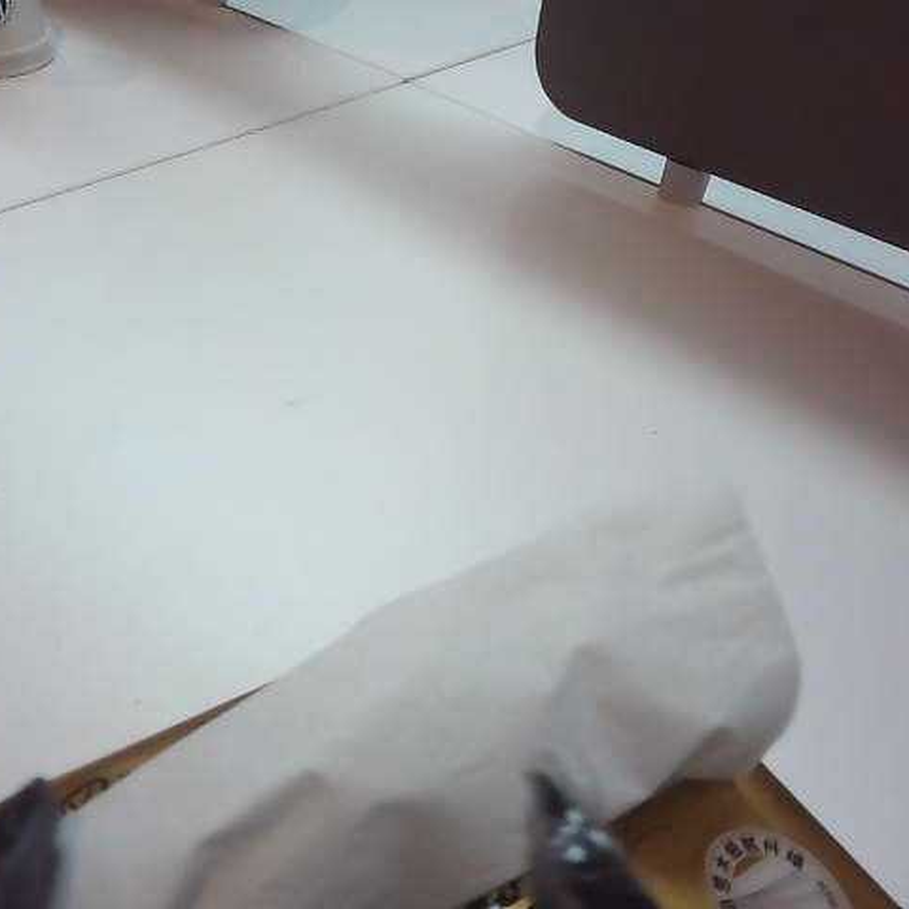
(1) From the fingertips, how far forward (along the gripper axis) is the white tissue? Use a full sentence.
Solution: Ignoring sideways offset, the white tissue is ahead of the fingertips along the gripper's pointing direction by 1.0 inches.
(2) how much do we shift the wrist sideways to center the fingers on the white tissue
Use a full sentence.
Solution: With respect to the gripper tips, the lateral displacement of the white tissue is 1.6 inches right.
